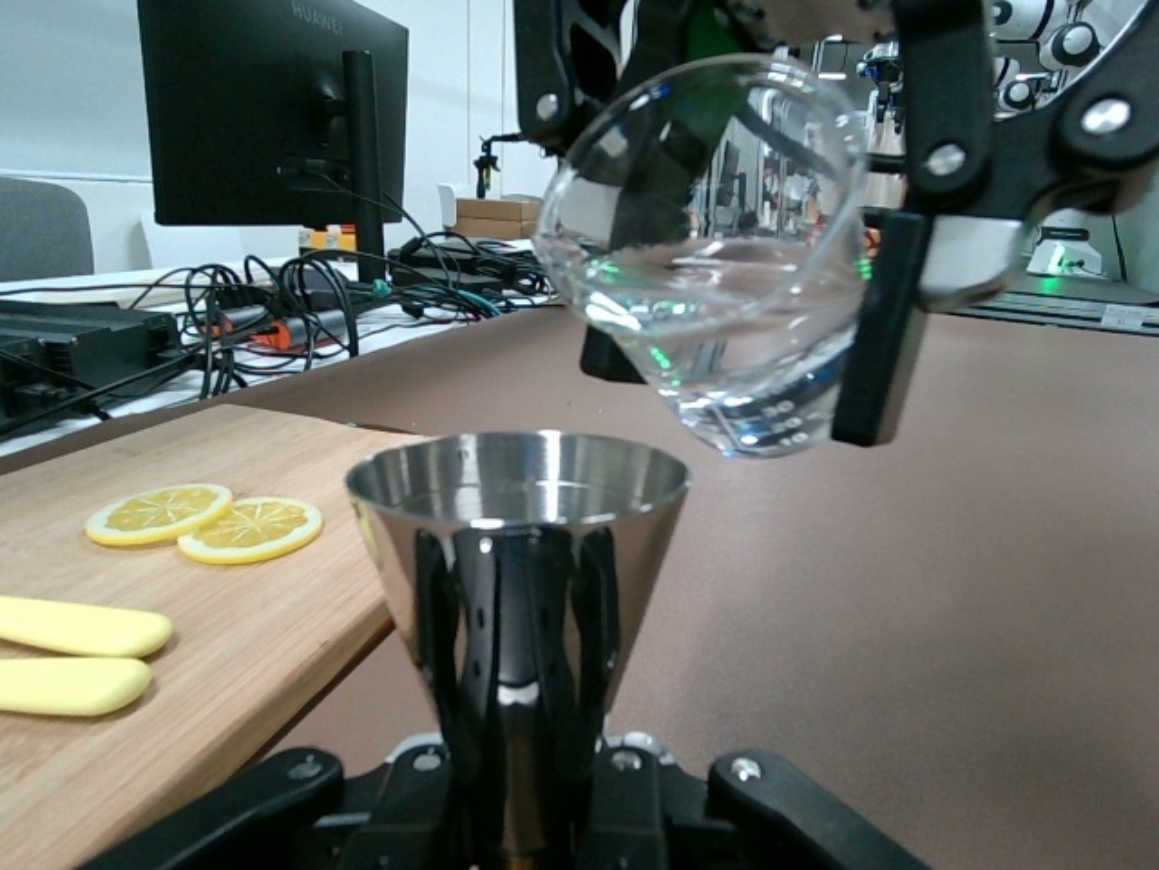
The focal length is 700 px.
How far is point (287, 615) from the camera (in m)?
0.256
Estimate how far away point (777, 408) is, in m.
0.188
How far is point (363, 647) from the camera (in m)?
0.261
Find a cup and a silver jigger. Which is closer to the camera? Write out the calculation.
Cup: at (698, 234), depth ≈ 18.3 cm
Silver jigger: at (517, 544), depth ≈ 7.8 cm
Comparison: 7.8 < 18.3
Closer: silver jigger
